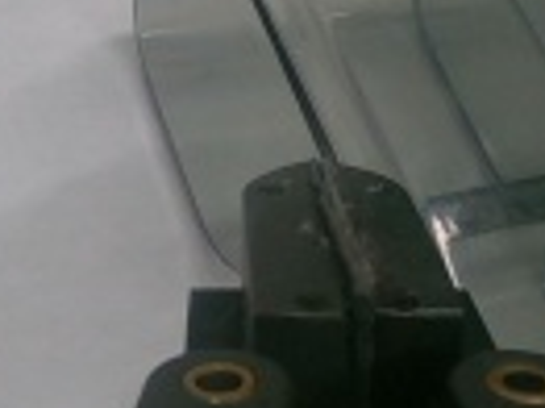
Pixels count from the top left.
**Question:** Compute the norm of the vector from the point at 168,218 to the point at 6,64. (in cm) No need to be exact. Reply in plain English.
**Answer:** From the point at 168,218 to the point at 6,64 it is 4 cm.

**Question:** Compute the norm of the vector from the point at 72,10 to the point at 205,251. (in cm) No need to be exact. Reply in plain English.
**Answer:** From the point at 72,10 to the point at 205,251 it is 5 cm.

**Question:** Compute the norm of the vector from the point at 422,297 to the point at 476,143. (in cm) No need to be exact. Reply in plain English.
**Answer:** From the point at 422,297 to the point at 476,143 it is 10 cm.

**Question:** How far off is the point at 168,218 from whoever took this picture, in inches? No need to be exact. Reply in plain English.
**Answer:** The camera sees the point at 168,218 at a depth of 6 in.

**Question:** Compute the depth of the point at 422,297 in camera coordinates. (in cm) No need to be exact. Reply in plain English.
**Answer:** The point at 422,297 is at a depth of 8 cm.

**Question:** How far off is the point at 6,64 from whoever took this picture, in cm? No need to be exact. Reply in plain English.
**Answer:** The distance between the lens and the point at 6,64 is 16 cm.

